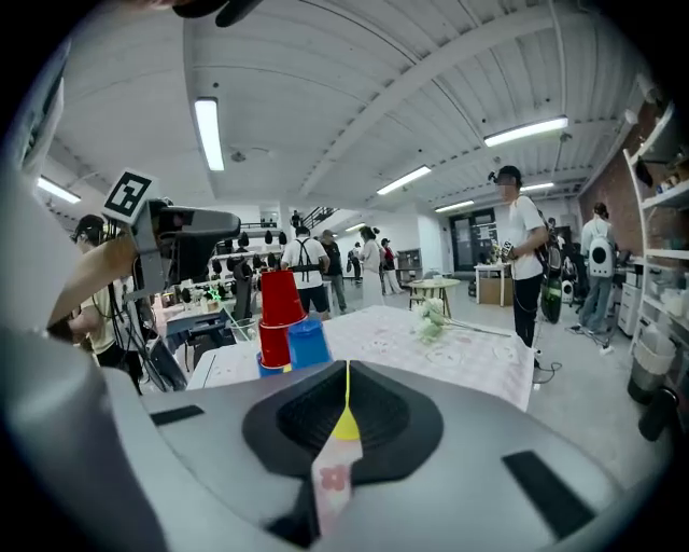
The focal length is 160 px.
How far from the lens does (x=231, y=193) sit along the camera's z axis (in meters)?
2.806

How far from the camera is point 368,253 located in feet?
7.664

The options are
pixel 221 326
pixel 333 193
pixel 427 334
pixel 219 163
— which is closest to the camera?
pixel 427 334

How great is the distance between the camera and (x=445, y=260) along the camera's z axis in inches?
200.23

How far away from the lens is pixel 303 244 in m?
2.056

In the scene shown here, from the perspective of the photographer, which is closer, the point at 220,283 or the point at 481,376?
the point at 481,376

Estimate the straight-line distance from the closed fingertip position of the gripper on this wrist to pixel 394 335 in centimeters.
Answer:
41.0

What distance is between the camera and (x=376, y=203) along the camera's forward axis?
14.469 feet

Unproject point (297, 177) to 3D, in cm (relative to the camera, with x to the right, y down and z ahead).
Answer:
(-102.1, -211.5, 289.5)

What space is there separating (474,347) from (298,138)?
285.4 cm

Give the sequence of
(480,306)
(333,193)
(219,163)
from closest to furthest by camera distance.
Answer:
(219,163) → (480,306) → (333,193)

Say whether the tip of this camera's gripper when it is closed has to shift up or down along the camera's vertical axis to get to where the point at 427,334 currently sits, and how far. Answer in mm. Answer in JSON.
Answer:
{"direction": "down", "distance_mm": 87}

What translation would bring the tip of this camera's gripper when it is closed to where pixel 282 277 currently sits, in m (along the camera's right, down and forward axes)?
(-0.094, -0.059, 0.134)

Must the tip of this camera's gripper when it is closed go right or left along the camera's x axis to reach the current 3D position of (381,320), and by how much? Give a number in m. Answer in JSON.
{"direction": "right", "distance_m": 0.137}

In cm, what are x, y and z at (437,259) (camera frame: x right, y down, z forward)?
(291.0, -72.5, 487.3)

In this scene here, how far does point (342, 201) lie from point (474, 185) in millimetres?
3709

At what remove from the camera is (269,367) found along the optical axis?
0.238 meters

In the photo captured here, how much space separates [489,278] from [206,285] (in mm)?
5118

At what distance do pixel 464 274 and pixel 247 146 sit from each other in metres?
6.413

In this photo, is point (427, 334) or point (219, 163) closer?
point (427, 334)

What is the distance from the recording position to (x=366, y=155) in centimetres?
243.3

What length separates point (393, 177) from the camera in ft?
10.687

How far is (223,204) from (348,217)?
11.613ft

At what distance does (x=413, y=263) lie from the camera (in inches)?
186.08

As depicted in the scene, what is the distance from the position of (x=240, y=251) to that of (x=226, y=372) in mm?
3000

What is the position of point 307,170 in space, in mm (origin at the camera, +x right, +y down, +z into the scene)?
(-778, -2119, 2716)

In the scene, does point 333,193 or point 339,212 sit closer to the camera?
point 333,193
